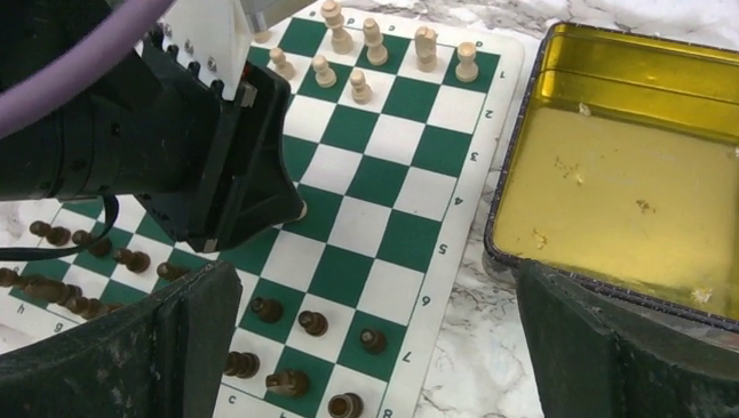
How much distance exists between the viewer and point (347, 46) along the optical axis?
40.9 centimetres

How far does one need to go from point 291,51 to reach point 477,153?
185 mm

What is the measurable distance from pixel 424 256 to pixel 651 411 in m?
0.268

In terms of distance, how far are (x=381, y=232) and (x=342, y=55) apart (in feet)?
0.529

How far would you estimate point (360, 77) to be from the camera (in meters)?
0.372

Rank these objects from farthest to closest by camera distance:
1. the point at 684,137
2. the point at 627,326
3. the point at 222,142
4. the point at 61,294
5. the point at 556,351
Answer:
the point at 61,294
the point at 684,137
the point at 222,142
the point at 556,351
the point at 627,326

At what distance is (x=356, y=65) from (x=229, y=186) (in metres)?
0.195

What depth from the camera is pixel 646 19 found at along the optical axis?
14.81 inches

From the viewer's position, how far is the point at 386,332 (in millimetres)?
324

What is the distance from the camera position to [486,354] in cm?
30.8

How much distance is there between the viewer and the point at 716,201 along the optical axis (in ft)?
1.022

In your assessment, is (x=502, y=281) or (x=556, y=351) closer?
(x=556, y=351)

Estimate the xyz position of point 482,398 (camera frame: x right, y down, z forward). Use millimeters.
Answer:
(69, 116, 300)

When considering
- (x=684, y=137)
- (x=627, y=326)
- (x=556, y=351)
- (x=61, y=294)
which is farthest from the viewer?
(x=61, y=294)

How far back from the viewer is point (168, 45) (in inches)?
9.52

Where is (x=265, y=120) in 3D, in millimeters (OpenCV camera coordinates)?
(-50, -43, 243)

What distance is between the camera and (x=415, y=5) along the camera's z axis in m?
0.422

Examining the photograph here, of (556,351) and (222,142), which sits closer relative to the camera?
(556,351)

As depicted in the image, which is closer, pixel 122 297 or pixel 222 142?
pixel 222 142

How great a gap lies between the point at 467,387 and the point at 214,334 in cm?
21.5

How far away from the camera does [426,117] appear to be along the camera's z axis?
37.7cm

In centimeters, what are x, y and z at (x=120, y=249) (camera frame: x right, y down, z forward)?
(-17.4, 2.9, 35.5)

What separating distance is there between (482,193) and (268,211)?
14.7 centimetres
